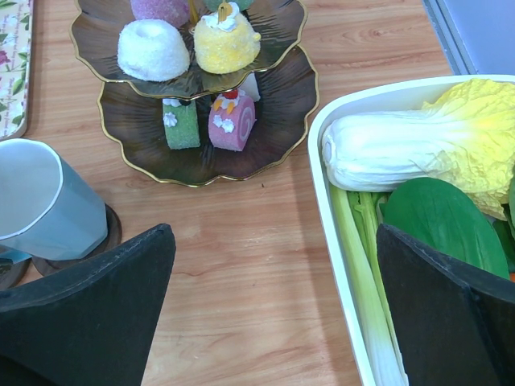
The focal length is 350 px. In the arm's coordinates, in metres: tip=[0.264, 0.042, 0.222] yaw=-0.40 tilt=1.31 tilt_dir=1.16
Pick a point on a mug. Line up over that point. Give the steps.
Mug: at (25, 207)
Where the gripper would land: (267, 298)
Gap right in the image ≈ -0.205 m
Gap up in the image ≈ 0.063 m
Image right, in the arm's axes = (cos(yaw), sin(yaw)) = (cos(-0.40), sin(-0.40)) = (0.921, -0.389)
Image up, in the arm's axes = (-sin(yaw), cos(yaw)) = (0.389, 0.921)
Move = gap right × image right + gap up × image up = -0.205 × (0.921, -0.389) + 0.063 × (0.389, 0.921) = (-0.164, 0.138) m
Goal = tip + move = (0.264, 0.042) + (-0.164, 0.138) = (0.100, 0.180) m
Distance to move = √((-0.164)² + 0.138²) = 0.214 m
Already lined up (within 0.02 m)? 0.214 ≥ 0.02, so no
